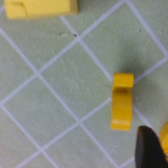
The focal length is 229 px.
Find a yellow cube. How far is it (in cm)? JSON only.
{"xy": [39, 0], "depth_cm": 11.9}
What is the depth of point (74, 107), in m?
0.168
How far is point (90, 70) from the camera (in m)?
0.160
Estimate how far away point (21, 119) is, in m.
0.176
